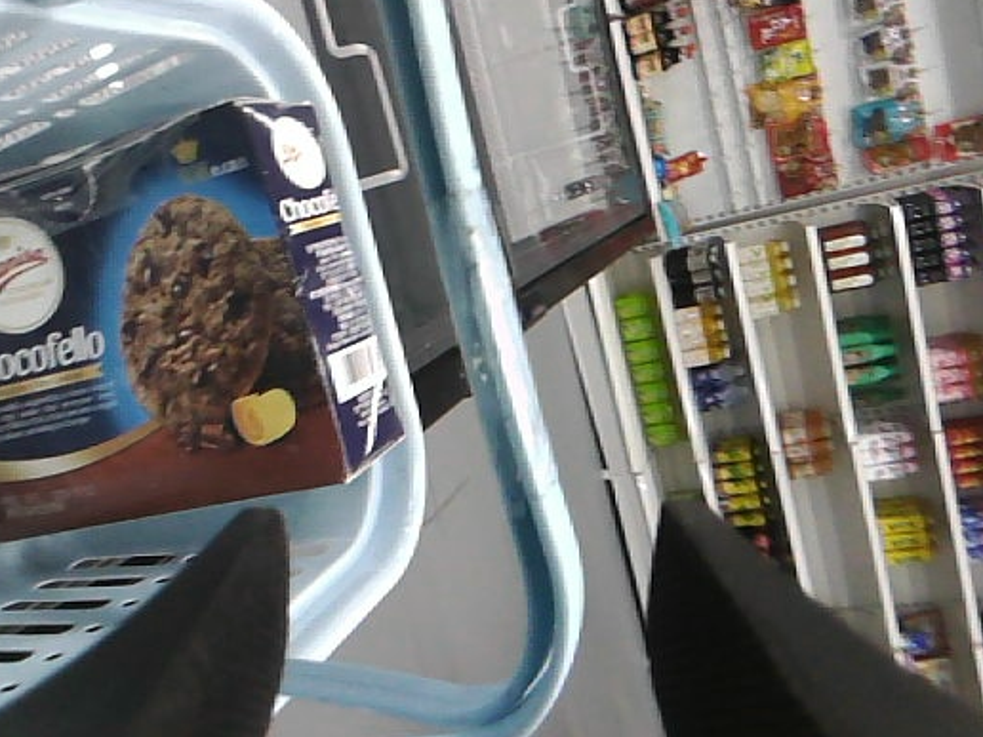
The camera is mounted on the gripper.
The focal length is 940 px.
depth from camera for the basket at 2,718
7.1 cm
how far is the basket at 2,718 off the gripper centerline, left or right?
3.7 cm left
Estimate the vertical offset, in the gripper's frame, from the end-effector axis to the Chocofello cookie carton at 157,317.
3.7 cm down
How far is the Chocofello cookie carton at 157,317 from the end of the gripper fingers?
21.7 cm
